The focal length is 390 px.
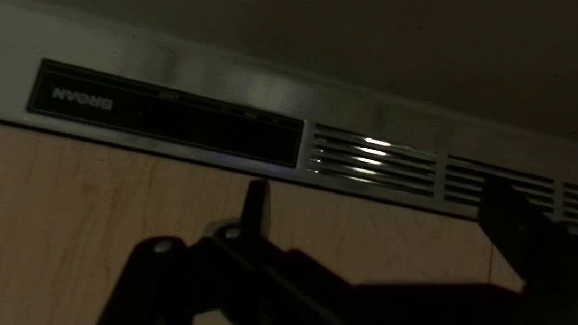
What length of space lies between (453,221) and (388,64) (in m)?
0.108

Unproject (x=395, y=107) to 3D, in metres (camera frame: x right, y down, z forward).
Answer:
(0.068, -0.035, 0.245)

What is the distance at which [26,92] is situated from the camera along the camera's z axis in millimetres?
208

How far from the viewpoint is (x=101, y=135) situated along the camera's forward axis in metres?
0.212

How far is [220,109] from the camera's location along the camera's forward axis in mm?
225

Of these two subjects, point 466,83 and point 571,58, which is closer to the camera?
point 571,58

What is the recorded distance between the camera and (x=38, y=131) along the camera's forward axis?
0.210m

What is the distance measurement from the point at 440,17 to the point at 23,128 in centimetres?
21.6

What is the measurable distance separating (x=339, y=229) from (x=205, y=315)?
87 mm

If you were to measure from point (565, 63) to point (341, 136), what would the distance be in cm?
12.2

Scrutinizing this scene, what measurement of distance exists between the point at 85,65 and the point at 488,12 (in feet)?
0.671

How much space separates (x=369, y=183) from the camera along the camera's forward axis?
9.28 inches

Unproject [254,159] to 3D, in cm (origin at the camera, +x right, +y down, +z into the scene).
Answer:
(-2.0, -0.2, 22.5)

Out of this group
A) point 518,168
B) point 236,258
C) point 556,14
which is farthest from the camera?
point 518,168

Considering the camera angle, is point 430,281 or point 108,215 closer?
point 108,215

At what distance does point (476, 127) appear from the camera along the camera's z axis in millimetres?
252

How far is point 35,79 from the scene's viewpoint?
210mm

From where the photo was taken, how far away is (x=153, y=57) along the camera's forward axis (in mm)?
222

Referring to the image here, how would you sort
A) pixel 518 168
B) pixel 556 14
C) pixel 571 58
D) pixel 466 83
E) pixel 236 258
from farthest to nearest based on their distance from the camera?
pixel 518 168 > pixel 466 83 > pixel 571 58 > pixel 556 14 > pixel 236 258

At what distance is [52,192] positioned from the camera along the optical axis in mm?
207

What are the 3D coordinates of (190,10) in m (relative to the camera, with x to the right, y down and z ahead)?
(-0.050, -0.078, 0.203)

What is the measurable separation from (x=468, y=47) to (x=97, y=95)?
19.6 centimetres

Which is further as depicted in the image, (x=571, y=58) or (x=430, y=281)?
(x=430, y=281)
